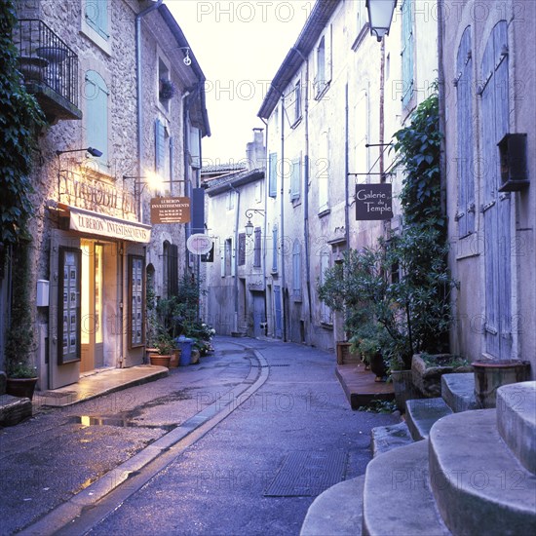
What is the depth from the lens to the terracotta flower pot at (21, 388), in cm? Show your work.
Edges: (6, 388), (35, 388)
Real span parallel to the image plane ~ 35.0 cm
Span in the image = 35 - 6 = 29 px
Focal length ~ 700 px
Depth = focal length * real span / span in the image = 700 * 35.0 / 29 = 844.8 cm
